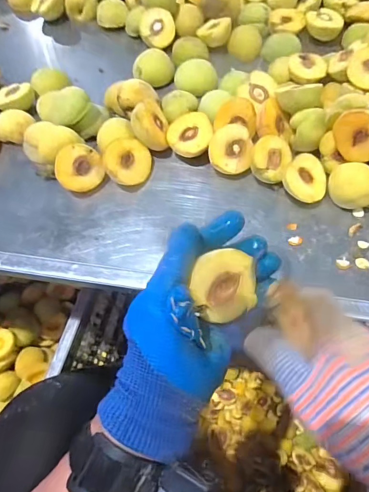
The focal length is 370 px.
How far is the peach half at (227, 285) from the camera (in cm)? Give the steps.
Edges: (222, 248), (222, 324)
Actual span ≈ 6.0 cm
Span in pixels = 324 - 248 = 76 px
Distance = focal length * actual span / span in pixels = 370 * 6.0 / 76 = 29.2 cm
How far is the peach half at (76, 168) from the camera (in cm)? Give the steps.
Edges: (53, 169), (104, 169)
Actual span ≈ 6.6 cm
Span in pixels = 104 - 53 = 51 px
Distance = focal length * actual span / span in pixels = 370 * 6.6 / 51 = 47.9 cm
